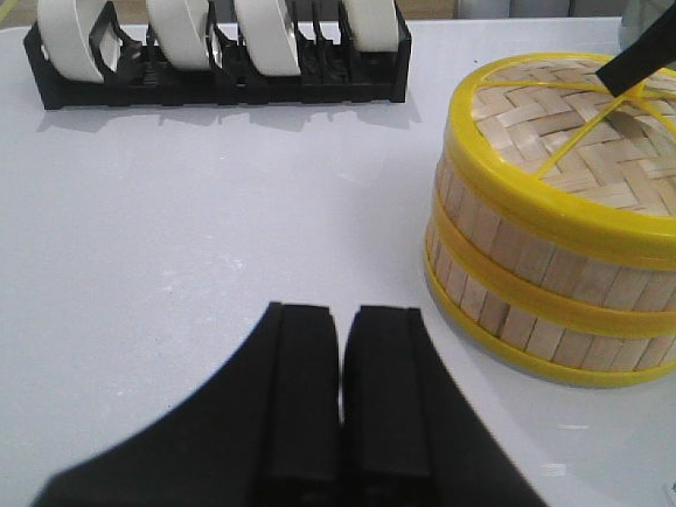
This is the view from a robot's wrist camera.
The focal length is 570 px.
Query: What's the 3D distance point (434, 219) to point (126, 151), in inches?
Result: 13.1
Query: What is the range offset of point (182, 4) behind point (434, 219), in inches?
Result: 6.0
Query: Given point (42, 150) and point (662, 207), return the one closer to the camera.
Result: point (662, 207)
Query: Tell me the distance between the camera and point (117, 88). Use inches.
Result: 24.4
Query: What's the 3D distance point (117, 88) to point (42, 150), in inches?
Result: 4.2
Query: How far is point (182, 4) located from point (109, 108), in inches?
Result: 5.6
Query: Estimate depth: point (126, 151). Use inches.
Result: 22.8
Query: Say the depth of point (109, 108). Use inches.
Result: 24.9
